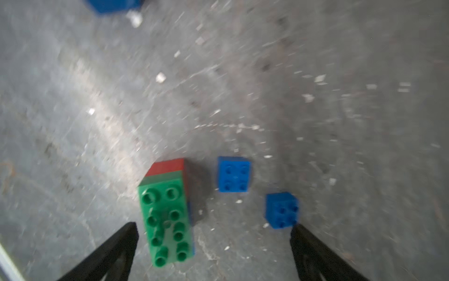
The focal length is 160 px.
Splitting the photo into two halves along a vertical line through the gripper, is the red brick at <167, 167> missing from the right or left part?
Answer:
Right.
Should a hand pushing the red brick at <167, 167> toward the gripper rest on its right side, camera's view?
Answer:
No.
